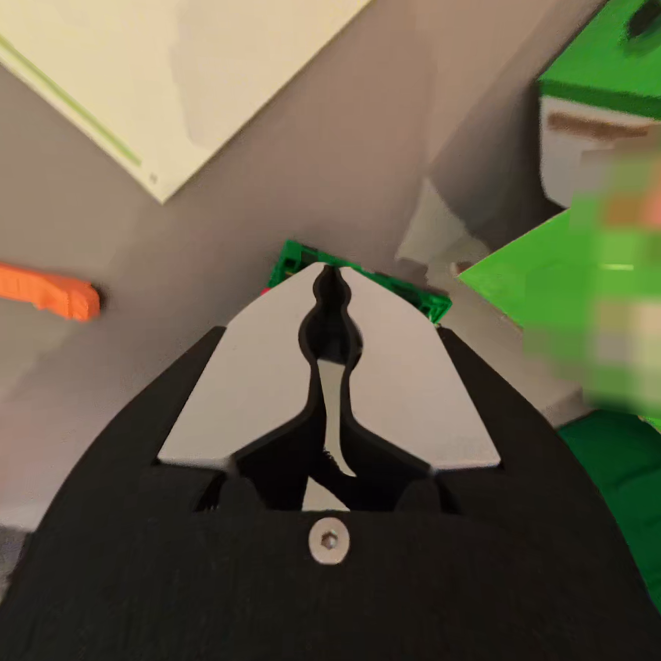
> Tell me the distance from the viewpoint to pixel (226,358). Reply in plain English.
Depth: 86mm.
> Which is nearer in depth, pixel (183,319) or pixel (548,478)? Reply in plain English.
Looks like pixel (548,478).
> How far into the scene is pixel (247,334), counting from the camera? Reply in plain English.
Roughly 93mm from the viewpoint.
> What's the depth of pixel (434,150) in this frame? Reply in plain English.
I'd say 143mm.
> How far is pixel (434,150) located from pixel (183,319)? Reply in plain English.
Straight line: 149mm.
